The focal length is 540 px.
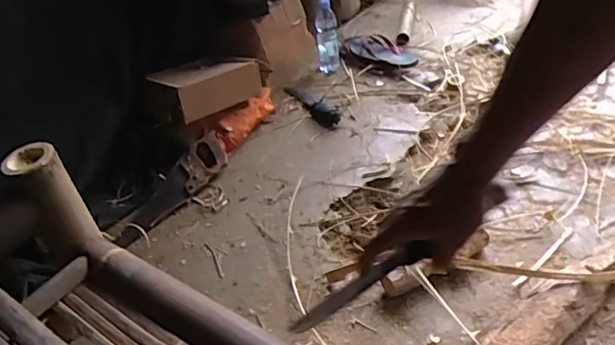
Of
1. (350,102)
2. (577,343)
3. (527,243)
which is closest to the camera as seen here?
(577,343)

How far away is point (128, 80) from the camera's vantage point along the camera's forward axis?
4.336 ft

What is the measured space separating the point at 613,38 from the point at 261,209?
965mm

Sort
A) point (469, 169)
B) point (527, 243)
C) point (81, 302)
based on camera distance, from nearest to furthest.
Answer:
point (469, 169) → point (81, 302) → point (527, 243)

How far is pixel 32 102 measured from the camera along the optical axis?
1.225 meters

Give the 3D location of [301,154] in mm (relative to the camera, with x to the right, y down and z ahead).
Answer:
(-17, -48, 1432)

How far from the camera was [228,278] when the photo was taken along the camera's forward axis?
3.785ft

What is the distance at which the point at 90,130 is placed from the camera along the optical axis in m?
1.329

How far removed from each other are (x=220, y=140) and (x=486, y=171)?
3.538 ft

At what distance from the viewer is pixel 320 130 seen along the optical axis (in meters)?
1.521

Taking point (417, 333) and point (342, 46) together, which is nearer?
point (417, 333)

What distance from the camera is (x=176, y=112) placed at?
1.371 metres

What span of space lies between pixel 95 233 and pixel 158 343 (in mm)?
215

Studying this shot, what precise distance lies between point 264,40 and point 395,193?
64.2 cm

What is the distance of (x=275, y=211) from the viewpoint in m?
1.283

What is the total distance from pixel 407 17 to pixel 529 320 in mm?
1321

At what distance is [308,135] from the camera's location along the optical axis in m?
1.504

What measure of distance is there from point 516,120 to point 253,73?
1117 mm

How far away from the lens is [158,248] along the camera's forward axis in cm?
122.1

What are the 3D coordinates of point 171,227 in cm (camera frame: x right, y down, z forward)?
(-32.6, 13.1, 129.0)

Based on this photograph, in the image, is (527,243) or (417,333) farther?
(527,243)

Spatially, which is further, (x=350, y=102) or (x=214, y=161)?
(x=350, y=102)

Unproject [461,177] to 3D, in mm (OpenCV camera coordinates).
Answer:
(136, 4, 482)
